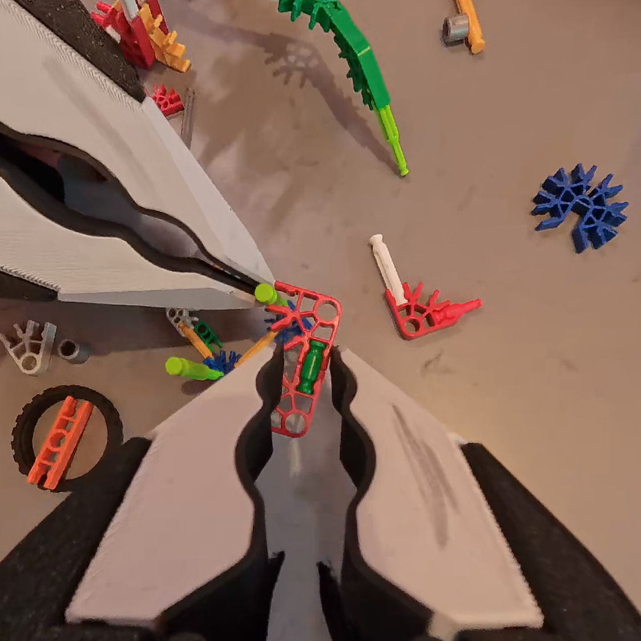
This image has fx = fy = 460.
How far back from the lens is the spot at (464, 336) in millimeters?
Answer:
202 millimetres
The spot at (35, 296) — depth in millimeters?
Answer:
134 millimetres
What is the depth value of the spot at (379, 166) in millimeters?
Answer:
226 millimetres
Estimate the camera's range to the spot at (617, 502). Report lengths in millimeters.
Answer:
179 millimetres
